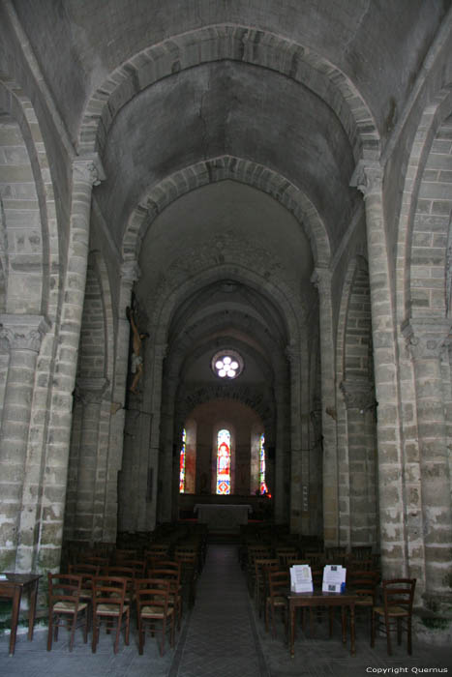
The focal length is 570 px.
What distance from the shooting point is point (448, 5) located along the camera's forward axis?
7.41 m

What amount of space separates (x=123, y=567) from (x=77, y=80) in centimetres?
830

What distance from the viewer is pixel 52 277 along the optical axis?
943cm

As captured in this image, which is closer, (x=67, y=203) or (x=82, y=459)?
(x=67, y=203)

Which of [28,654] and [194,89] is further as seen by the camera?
[194,89]

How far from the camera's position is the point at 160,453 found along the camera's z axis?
74.4ft

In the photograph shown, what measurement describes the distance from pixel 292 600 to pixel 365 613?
3.27 metres

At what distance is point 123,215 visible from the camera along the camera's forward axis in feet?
47.3

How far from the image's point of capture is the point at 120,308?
14422 mm

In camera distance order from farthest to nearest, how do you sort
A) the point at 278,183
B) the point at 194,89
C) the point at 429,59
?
the point at 278,183, the point at 194,89, the point at 429,59

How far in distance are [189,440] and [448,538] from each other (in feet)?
91.7

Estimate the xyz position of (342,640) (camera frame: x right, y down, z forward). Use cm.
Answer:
(154, 402, 760)

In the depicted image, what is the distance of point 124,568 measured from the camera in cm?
818

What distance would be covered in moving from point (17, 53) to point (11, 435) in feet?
17.8

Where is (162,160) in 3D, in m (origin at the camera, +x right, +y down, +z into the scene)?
(-1.63, -4.57, 14.65)

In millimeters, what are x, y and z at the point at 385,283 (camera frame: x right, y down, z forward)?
(2662, -911, 9539)

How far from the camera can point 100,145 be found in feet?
36.5

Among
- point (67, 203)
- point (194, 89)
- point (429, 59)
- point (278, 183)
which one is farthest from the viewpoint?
point (278, 183)

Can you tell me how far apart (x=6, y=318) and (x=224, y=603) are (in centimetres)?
635

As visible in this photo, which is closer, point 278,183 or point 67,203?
point 67,203

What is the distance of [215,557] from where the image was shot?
59.0 ft

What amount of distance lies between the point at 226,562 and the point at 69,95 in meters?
13.0

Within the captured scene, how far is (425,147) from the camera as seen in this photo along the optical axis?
849 cm
